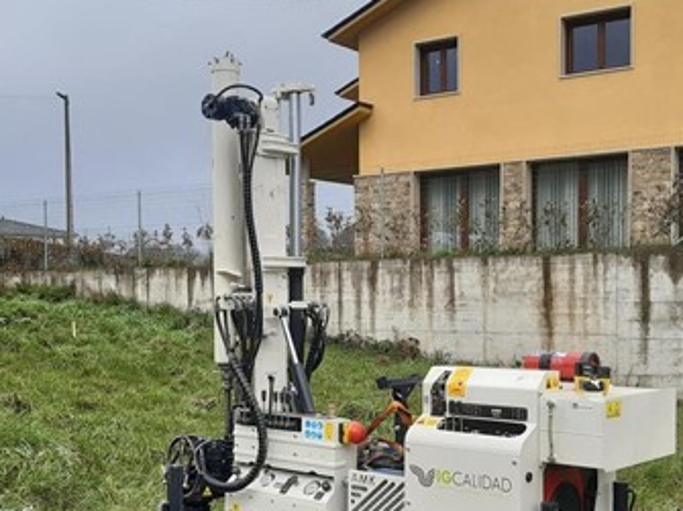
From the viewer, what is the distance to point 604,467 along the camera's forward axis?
3801 millimetres

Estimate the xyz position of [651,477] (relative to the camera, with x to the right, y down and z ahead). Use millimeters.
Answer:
(2667, 1915, 8170)

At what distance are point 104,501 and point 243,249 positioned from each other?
92.8 inches

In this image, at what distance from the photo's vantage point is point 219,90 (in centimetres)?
514

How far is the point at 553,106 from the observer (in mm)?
16843

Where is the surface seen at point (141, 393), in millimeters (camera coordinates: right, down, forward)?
(-2036, 1411, 9582)

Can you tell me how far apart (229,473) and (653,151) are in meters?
12.8

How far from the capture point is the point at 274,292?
5.04m

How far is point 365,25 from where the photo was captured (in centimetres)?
1888

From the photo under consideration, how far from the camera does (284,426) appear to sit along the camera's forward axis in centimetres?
478

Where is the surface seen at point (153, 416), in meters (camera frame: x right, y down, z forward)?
(-1.73, 1.48, 8.66)

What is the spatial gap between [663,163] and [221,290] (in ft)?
41.4

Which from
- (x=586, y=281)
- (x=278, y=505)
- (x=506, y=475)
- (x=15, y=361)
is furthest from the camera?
(x=586, y=281)

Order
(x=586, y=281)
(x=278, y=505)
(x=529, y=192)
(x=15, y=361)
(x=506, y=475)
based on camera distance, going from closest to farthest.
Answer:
(x=506, y=475) → (x=278, y=505) → (x=15, y=361) → (x=586, y=281) → (x=529, y=192)

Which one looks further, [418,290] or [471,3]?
[471,3]

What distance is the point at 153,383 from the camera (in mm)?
10257

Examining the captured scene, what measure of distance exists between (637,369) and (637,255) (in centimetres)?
147

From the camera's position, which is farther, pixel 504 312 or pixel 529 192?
pixel 529 192

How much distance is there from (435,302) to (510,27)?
5.92 m

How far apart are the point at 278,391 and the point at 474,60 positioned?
13622 mm

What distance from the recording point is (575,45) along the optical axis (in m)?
17.0

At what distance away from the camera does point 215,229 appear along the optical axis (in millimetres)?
5071

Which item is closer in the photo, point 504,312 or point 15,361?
point 15,361
